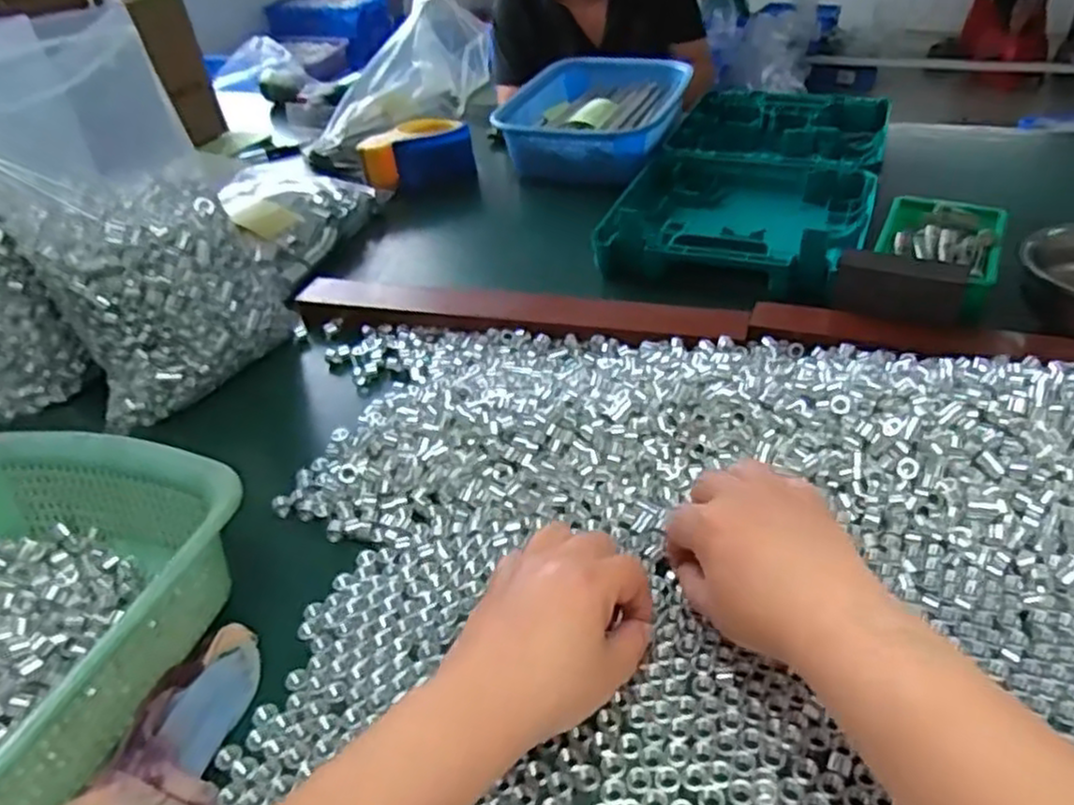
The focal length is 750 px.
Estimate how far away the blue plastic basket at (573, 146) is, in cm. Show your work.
Endpoints: (490, 116), (677, 121)
Real span ≈ 23.9 cm
Apparent span = √((677 - 490)² + (121 - 116)²) = 187 px
Depth = focal length · real span / apparent span = 750 · 23.9 / 187 = 95.9 cm
